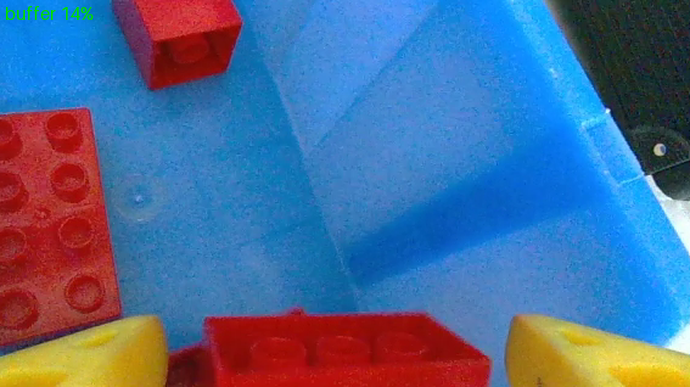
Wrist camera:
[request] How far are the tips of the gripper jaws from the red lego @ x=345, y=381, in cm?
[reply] 1.1 centimeters
